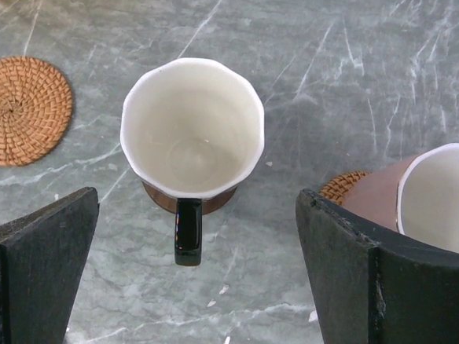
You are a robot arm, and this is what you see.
Moving the white cup at pixel (192, 128) over to the bare woven coaster at pixel (12, 110) requires a horizontal shift in the frame to the left.
Toward the white cup at pixel (192, 128), the pink cup at pixel (456, 203) must move in the image in this vertical direction: up.
The side of the image the white cup at pixel (192, 128) must move toward to reach the pink cup at pixel (456, 203) is the right.
Considering only the image's vertical axis, the way the bare woven coaster at pixel (12, 110) lies from the pink cup at pixel (456, 203) is up.
